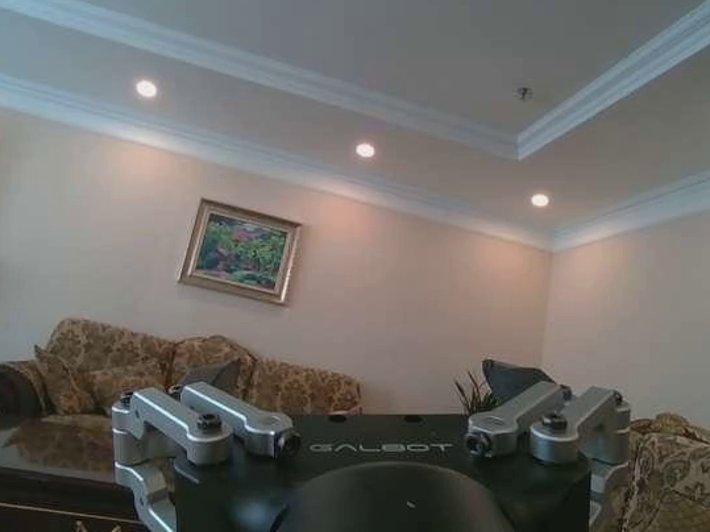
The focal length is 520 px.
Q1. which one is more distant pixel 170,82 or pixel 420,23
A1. pixel 170,82

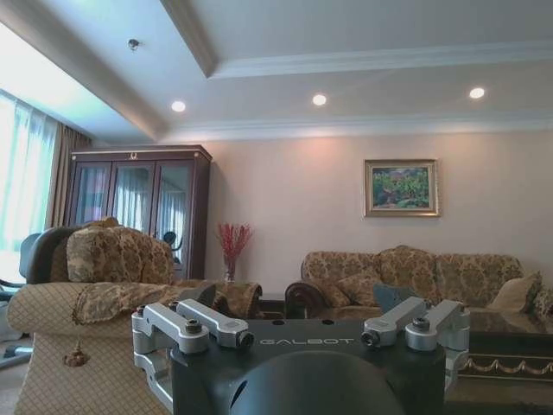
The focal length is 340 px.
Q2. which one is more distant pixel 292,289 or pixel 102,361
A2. pixel 292,289

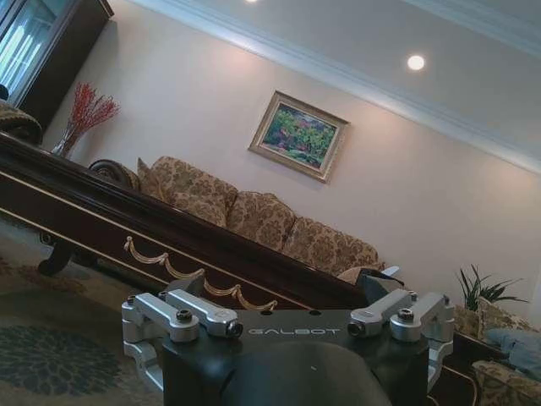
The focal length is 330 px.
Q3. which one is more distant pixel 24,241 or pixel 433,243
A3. pixel 433,243

